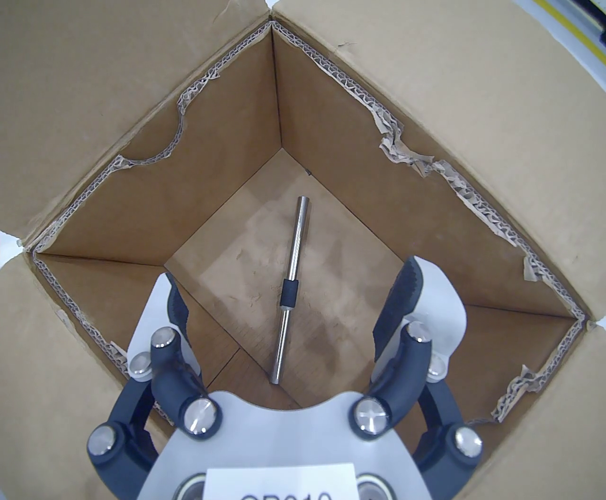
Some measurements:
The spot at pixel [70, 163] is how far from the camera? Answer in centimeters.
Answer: Roughly 14 centimeters
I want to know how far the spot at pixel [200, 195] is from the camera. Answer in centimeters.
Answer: Roughly 25 centimeters
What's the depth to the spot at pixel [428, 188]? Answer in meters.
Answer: Roughly 0.17 meters
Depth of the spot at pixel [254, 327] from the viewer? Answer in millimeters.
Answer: Roughly 288 millimeters
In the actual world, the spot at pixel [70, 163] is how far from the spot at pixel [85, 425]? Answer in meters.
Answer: Roughly 0.16 meters
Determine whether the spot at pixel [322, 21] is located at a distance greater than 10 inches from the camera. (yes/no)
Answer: No
